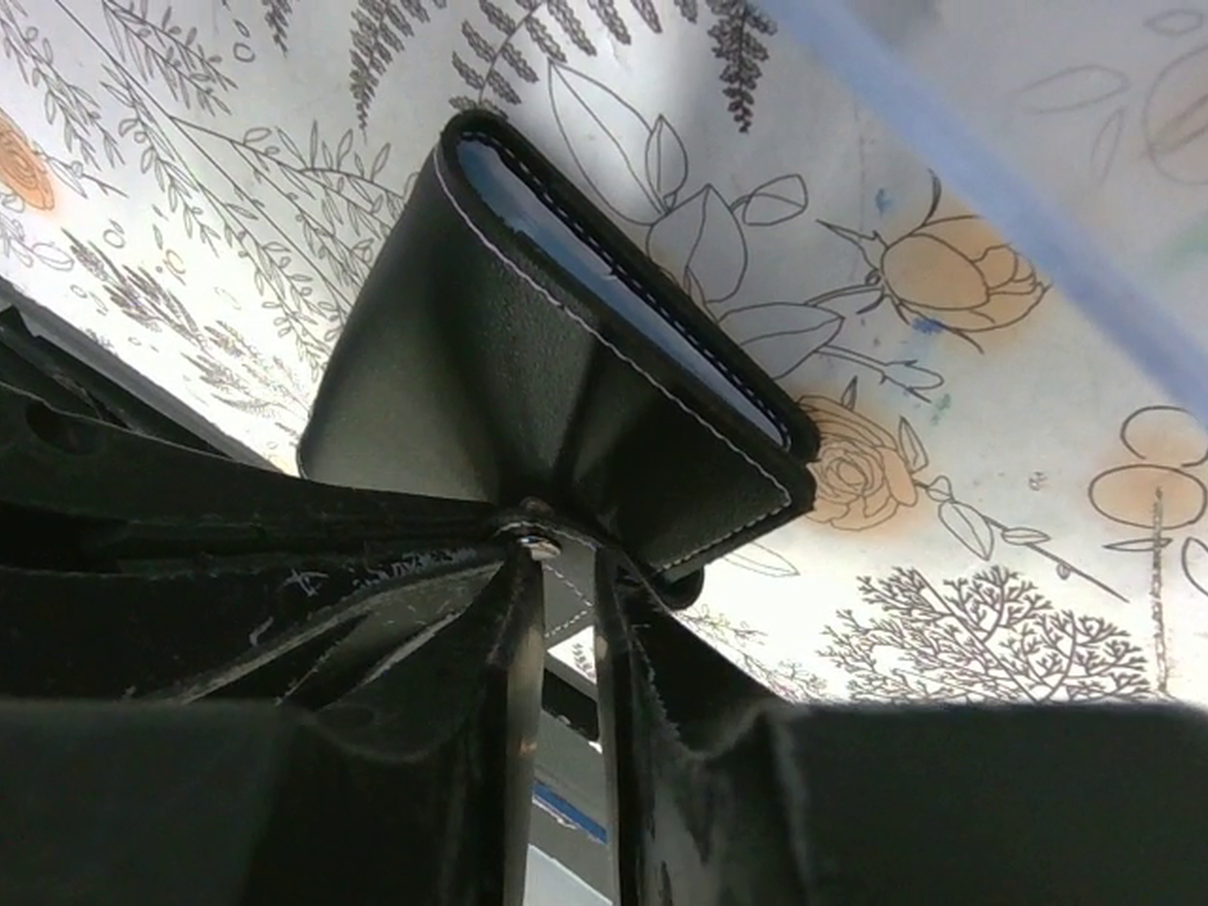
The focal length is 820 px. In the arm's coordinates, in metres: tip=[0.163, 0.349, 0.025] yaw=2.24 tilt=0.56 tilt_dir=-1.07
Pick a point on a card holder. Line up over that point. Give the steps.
Card holder: pixel (538, 378)
Where the gripper would land: (569, 560)
Gap right in the picture ~ -0.005 m
Gap up in the picture ~ 0.040 m
Picture right, in the arm's axes = (cos(yaw), sin(yaw)) = (cos(2.24), sin(2.24)) = (-0.620, 0.784)
Picture up, in the arm's axes = (-sin(yaw), cos(yaw)) = (-0.784, -0.620)
Move = gap right * picture right + gap up * picture up = -0.005 * (-0.620, 0.784) + 0.040 * (-0.784, -0.620) = (-0.028, -0.029) m
Target = tip + move = (0.163, 0.349) + (-0.028, -0.029) = (0.135, 0.320) m
Length of the move = sqrt((-0.028)**2 + (-0.029)**2) = 0.040 m
Lined up before the move (within 0.02 m)? 0.040 >= 0.02, so no
